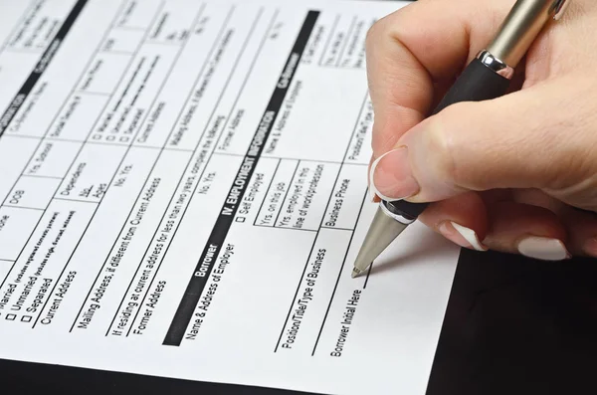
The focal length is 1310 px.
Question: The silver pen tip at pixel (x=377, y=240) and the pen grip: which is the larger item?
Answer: the pen grip

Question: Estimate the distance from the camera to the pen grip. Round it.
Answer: 0.34 m

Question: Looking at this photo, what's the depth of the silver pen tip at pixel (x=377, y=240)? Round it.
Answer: 0.36 m

